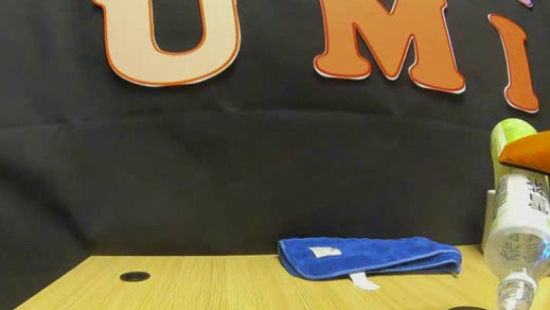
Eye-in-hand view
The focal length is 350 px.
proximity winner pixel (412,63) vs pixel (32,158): Pixel (32,158)
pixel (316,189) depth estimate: 691 mm
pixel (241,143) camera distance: 674 mm
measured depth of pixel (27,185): 554 mm
